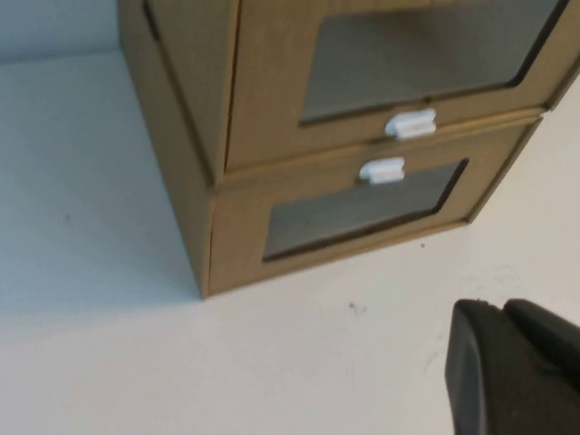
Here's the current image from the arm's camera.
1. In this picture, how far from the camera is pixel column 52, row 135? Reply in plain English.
Close to 491mm.
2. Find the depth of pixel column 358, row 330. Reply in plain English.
Looks like 410mm.
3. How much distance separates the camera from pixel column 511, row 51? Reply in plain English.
About 323mm from the camera.
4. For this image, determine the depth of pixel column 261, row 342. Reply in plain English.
It's roughly 397mm from the lens.
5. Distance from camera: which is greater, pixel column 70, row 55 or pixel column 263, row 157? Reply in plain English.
Pixel column 70, row 55 is farther.
